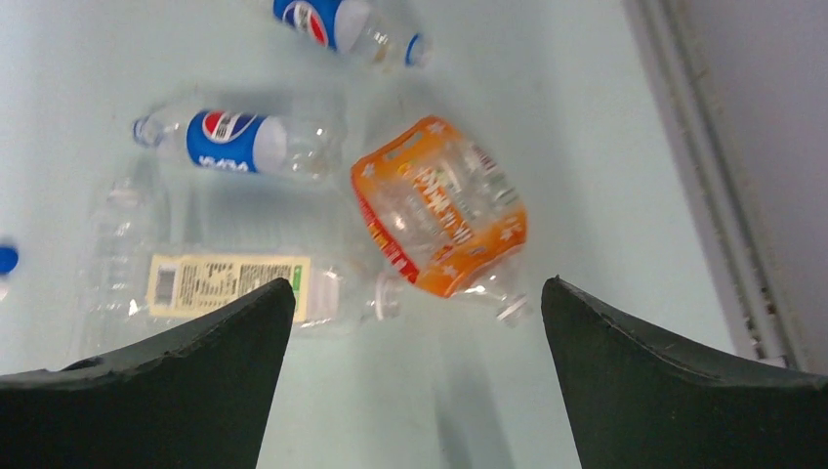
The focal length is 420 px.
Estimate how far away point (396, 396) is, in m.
0.38
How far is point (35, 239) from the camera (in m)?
0.46
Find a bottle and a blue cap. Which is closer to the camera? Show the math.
Bottle: pixel (283, 147), depth ~ 38.2 cm
Blue cap: pixel (10, 258), depth ~ 45.6 cm
Comparison: 38.2 < 45.6
Closer: bottle
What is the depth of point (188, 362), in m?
0.08
